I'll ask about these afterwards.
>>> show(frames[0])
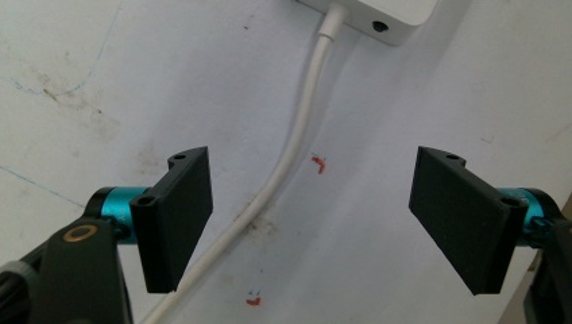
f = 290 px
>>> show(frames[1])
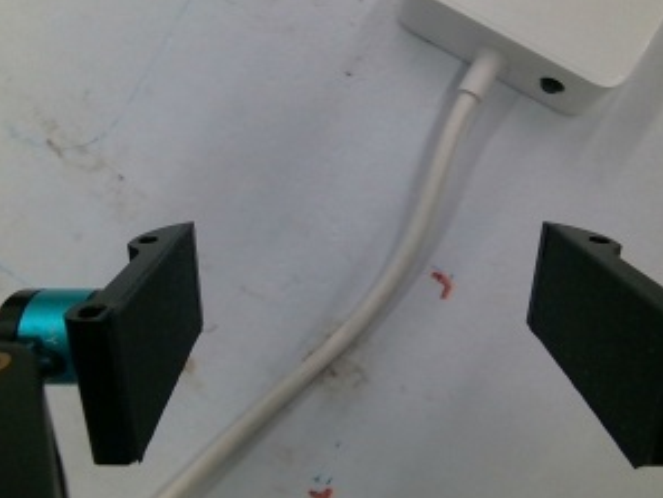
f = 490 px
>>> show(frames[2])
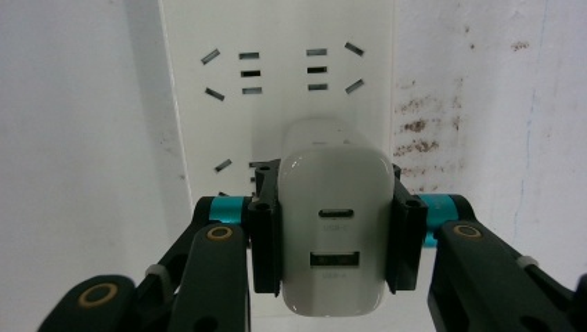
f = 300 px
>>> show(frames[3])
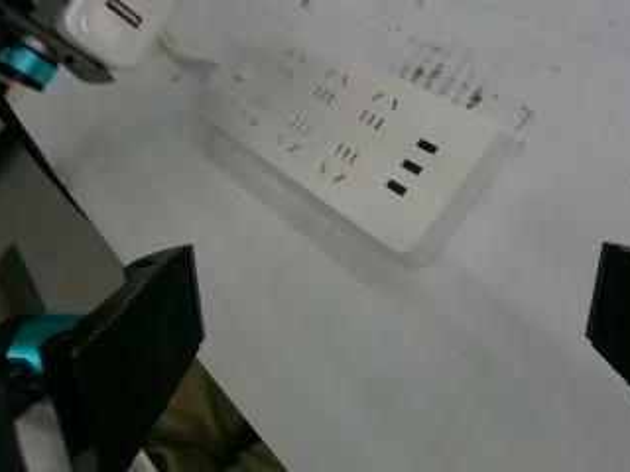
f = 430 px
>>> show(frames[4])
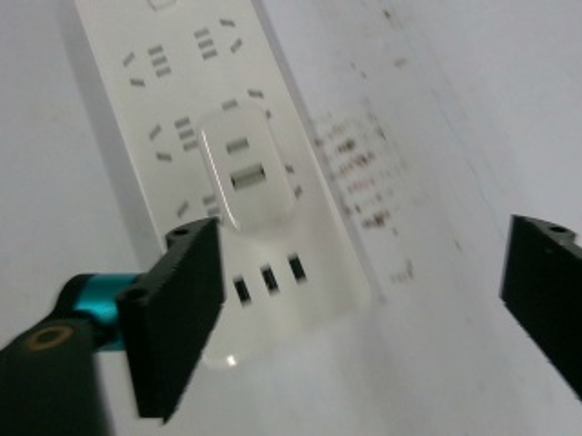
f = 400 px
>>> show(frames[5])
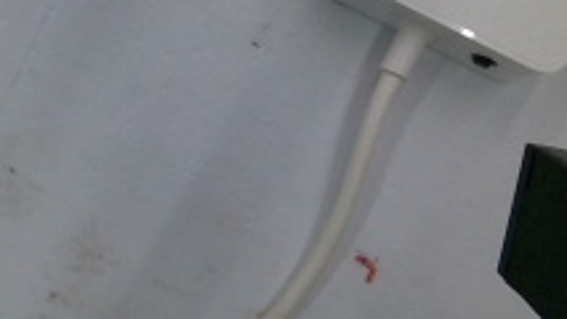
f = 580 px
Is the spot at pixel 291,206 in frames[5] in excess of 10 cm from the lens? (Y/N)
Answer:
Y
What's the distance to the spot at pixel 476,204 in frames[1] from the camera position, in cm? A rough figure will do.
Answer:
I'd estimate 19 cm.
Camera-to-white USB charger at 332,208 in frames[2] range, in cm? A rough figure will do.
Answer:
The white USB charger at 332,208 in frames[2] sits about 8 cm away.
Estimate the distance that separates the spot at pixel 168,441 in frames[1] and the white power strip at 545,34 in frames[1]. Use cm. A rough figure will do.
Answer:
Looks like 21 cm.
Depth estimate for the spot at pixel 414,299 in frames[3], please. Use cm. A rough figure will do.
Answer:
I'd say 23 cm.
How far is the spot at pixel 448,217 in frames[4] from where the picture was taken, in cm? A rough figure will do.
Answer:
It's roughly 22 cm from the lens.
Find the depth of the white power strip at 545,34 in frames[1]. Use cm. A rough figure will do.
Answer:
17 cm, roughly.
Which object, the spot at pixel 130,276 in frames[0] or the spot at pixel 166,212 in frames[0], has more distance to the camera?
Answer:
The spot at pixel 130,276 in frames[0] is deeper.
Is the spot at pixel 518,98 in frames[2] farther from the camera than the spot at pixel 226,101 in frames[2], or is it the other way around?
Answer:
The spot at pixel 518,98 in frames[2] is deeper.
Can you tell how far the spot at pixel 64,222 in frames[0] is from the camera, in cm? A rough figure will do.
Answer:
Its depth is about 19 cm.
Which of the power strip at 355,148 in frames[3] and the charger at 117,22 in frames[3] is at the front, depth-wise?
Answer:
Looks like the charger.
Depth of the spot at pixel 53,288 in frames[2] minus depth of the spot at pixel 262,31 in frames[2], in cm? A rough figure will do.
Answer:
About 6 cm further away.
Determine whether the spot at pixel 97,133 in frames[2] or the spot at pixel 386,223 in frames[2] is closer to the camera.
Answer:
Going with the spot at pixel 386,223 in frames[2].
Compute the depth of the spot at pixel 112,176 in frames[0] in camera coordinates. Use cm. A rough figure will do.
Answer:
The spot at pixel 112,176 in frames[0] sits about 18 cm away.
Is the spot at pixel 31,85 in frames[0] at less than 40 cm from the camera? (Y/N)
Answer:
Y
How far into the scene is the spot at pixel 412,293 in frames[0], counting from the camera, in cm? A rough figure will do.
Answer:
Around 18 cm.
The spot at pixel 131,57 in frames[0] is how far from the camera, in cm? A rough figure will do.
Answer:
Looks like 18 cm.
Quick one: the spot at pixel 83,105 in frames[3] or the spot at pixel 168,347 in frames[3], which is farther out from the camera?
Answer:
I think the spot at pixel 83,105 in frames[3].
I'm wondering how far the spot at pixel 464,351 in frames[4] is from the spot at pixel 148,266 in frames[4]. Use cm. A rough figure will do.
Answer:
18 cm or so.
